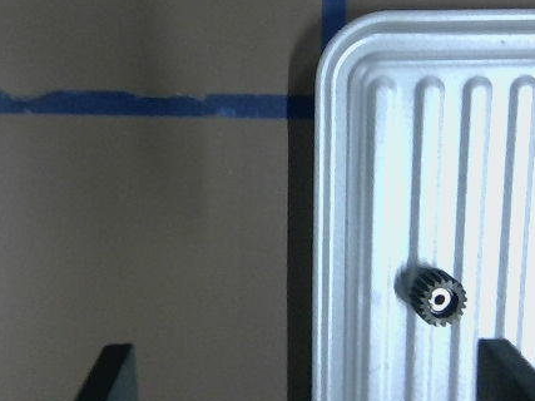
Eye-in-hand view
The camera's distance to the small black toothed gear comes out to 25.0 centimetres.
The lateral correction needed for the small black toothed gear is to the right.
